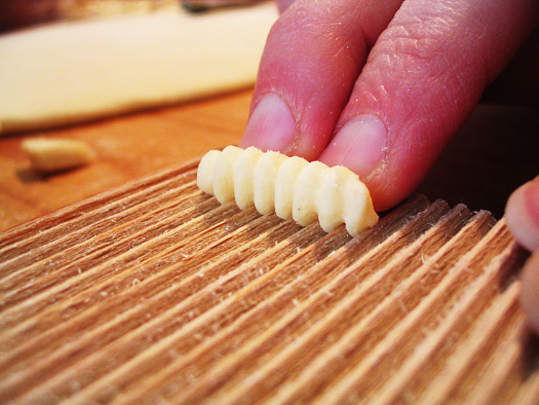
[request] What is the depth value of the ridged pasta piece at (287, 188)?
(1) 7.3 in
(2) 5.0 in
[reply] (2)
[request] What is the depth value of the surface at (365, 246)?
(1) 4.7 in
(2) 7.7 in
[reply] (1)
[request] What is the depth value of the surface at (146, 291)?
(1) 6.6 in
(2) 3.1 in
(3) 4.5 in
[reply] (3)
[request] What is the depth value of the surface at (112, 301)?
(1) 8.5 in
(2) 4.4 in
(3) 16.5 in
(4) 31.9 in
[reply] (2)
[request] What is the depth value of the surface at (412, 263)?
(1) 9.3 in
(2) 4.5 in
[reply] (2)
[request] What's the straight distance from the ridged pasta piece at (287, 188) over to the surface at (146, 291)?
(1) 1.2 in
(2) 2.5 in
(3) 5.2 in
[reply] (1)
